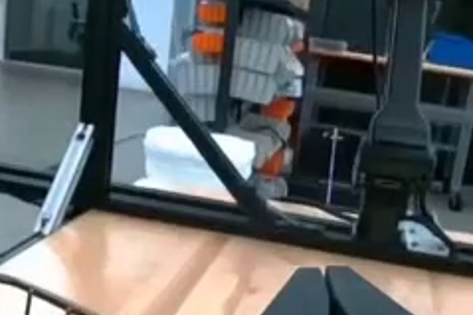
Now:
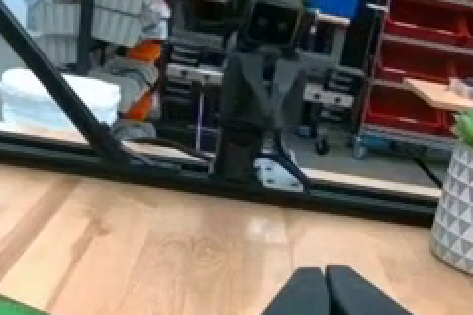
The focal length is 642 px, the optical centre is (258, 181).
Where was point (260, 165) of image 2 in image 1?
[404, 227]
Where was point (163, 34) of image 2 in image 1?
[297, 92]
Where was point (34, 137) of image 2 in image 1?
[186, 196]
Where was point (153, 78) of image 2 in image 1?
[285, 134]
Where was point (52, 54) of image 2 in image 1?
[192, 112]
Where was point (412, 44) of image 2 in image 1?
out of view
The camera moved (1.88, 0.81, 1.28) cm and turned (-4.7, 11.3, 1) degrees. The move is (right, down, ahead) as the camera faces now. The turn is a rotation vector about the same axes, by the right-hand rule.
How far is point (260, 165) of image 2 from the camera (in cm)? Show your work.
In image 1: (404, 227)
Lens distortion: small
Corrected for the turn = (404, 227) rotated by (4.7, -11.3, -1) degrees = (275, 172)
Shift in x = 275 - 260 = 15 px
Pixels from centre = 275 - 258 = 17 px
Depth = (focal length * move right - pixels from centre * move ahead) / shift = (642 * 1.88 - 17 * 1.28) / 15 = (1206.96 - 21.76) / 15 = 1185.2 / 15 = 79.0 cm
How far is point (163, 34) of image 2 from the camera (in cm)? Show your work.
In image 1: (297, 92)
Lens distortion: small
Corrected for the turn = (297, 92) rotated by (4.7, -11.3, -1) degrees = (167, 37)
Shift in x = 167 - 163 = 4 px, too small to triangulate
Estimated depth ≈ 284.9 cm
